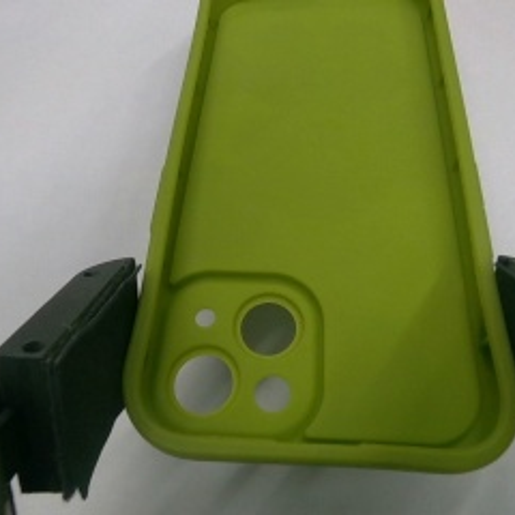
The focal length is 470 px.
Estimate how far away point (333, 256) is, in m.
0.098
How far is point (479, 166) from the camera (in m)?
0.160
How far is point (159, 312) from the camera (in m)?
0.093
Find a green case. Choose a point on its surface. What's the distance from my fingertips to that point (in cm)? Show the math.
Where the fingertips would meet: pixel (306, 284), depth ≈ 11.2 cm
Green case: pixel (318, 312), depth ≈ 9.2 cm
Ahead = object depth − fingertip depth = 9.2 − 11.2 = -2.0 cm
Right of the fingertips ≈ 0.0 cm
Down from the fingertips ≈ 0.4 cm
Distance = √(ahead² + right² + down²) = √((-2.0)² + 0.0² + 0.4²) = 2.0 cm
